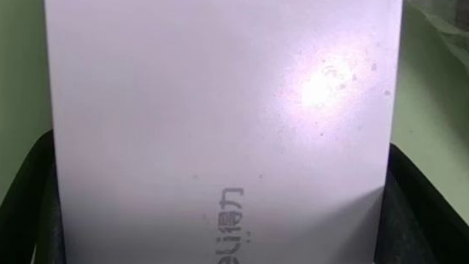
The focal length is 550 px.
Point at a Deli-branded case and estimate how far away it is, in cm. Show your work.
Position in the image: (218, 137)
Endpoints: (55, 155), (387, 155)
Apparent size = 387 - 55 = 332 px
Real size ≈ 6.2 cm
Depth = focal length · real size / apparent size = 550 · 6.2 / 332 = 10.3 cm
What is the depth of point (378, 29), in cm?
9.7
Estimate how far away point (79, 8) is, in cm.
9.4
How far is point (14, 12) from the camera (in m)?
0.12
